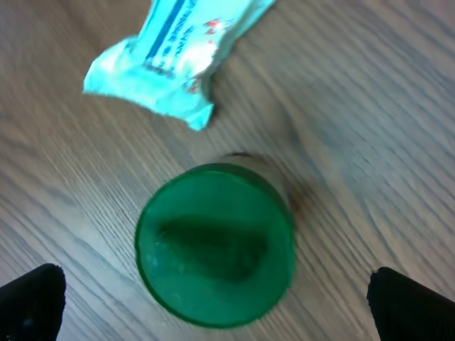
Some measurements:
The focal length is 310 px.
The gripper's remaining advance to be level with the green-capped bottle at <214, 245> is 2.5 cm.
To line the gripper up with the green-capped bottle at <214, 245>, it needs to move 0.4 cm left.
